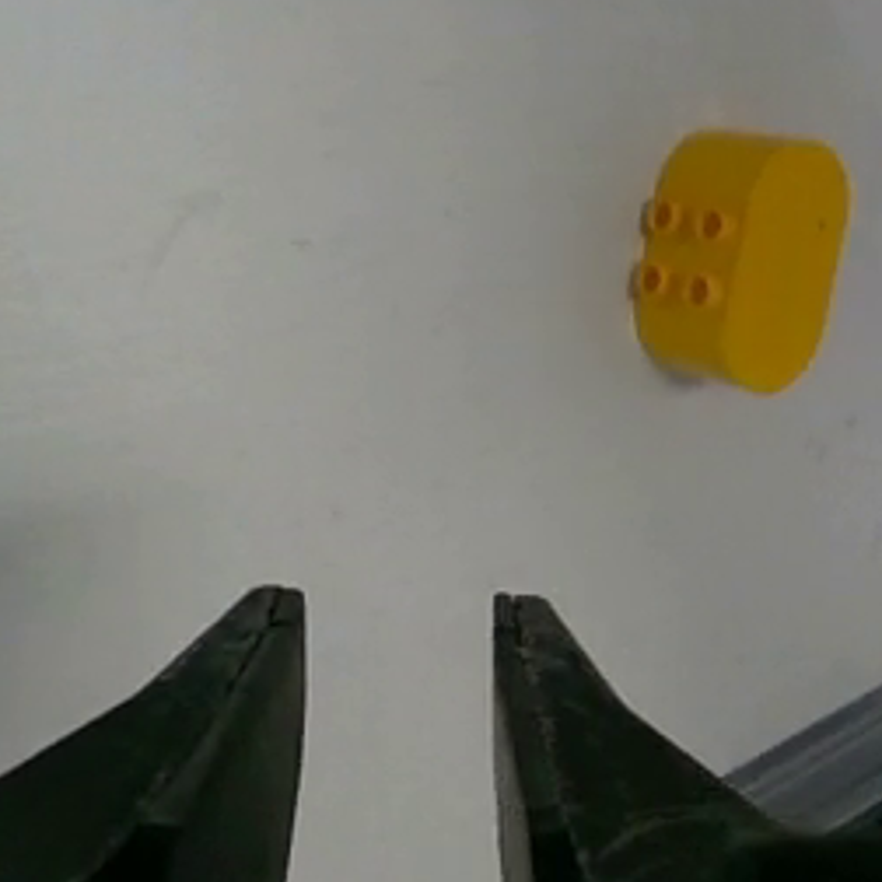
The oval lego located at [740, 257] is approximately 5 cm in width.
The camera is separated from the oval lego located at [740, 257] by 33 cm.
